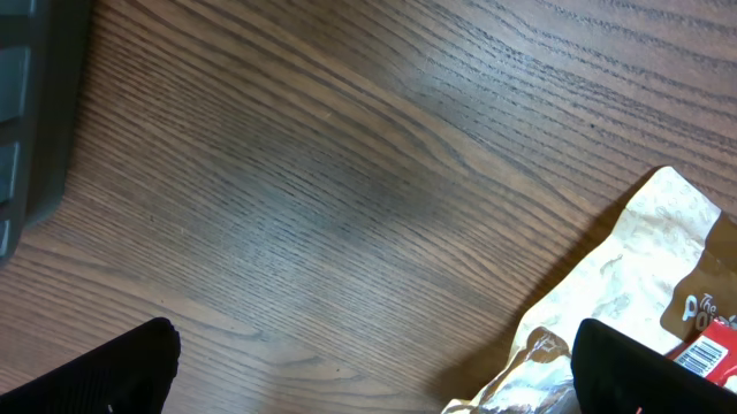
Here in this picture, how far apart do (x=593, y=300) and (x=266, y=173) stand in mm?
181

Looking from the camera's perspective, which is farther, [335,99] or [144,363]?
[335,99]

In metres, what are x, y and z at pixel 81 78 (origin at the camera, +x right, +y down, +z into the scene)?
(-0.135, -0.062, 0.174)

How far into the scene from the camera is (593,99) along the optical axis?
0.170 m

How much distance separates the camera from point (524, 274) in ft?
0.679

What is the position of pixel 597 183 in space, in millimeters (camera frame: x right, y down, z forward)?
(114, -13, 185)

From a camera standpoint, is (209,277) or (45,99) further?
(209,277)

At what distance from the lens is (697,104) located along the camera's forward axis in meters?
0.169

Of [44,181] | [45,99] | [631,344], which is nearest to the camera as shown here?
[631,344]

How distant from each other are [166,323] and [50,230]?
0.588 ft

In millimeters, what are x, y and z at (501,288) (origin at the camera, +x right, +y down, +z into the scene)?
(76, 45, 211)

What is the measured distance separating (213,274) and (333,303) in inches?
2.80

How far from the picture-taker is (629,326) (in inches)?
7.39

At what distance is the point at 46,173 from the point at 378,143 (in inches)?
6.38

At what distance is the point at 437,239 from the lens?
7.90 inches

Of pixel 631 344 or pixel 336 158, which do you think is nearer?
pixel 631 344

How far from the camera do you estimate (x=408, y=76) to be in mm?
169

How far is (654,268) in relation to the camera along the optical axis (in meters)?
0.182

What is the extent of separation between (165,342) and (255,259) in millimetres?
126

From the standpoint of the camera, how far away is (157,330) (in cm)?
8.4

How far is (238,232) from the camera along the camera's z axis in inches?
8.03

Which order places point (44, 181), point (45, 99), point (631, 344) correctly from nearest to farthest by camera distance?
point (631, 344) → point (45, 99) → point (44, 181)

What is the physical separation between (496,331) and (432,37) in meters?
0.168
